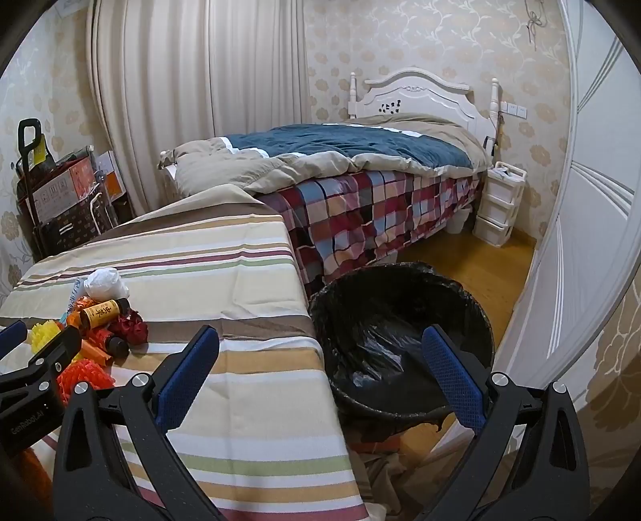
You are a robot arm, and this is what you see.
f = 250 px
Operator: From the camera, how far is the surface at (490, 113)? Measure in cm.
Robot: 133.9 centimeters.
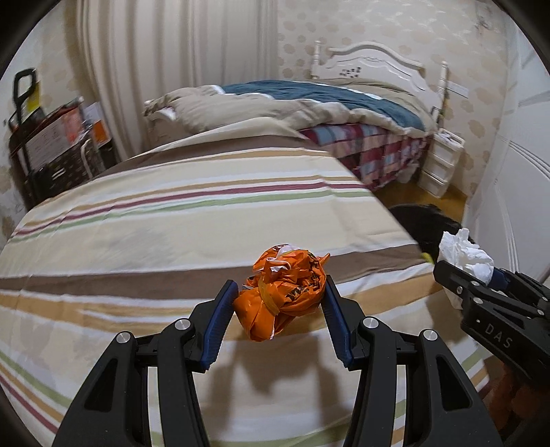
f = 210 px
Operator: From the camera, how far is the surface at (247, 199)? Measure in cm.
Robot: 25.1 centimeters.
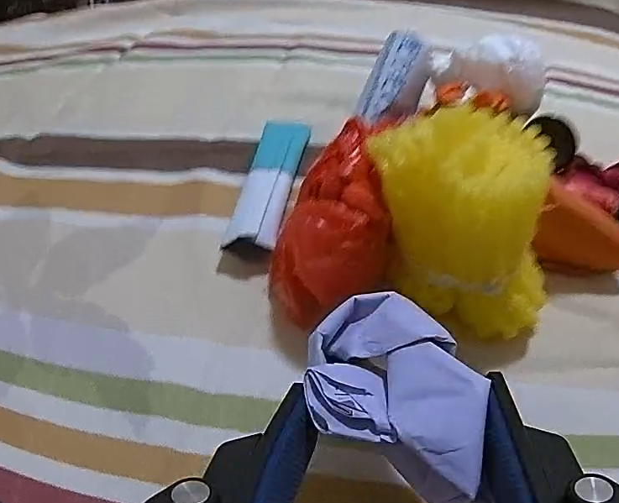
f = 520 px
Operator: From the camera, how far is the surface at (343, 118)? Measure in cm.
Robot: 26.8 centimeters.
